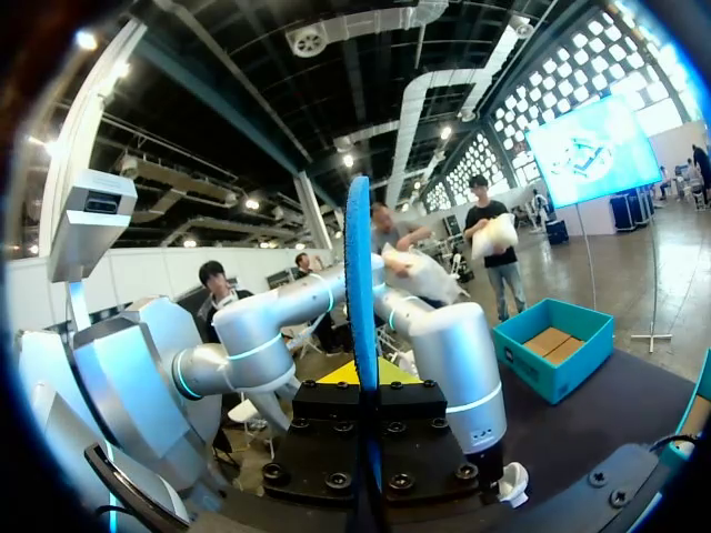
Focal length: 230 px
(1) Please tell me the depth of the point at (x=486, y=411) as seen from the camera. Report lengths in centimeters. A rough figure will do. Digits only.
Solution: 21
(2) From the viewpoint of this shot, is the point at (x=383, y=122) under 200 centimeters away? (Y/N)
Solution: N
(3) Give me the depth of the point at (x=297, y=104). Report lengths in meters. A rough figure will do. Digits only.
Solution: 3.35
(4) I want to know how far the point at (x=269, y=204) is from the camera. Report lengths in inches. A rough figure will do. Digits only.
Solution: 234
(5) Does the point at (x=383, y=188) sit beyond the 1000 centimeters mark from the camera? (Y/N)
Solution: N
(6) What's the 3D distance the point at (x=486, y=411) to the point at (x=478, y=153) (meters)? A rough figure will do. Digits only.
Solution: 7.80
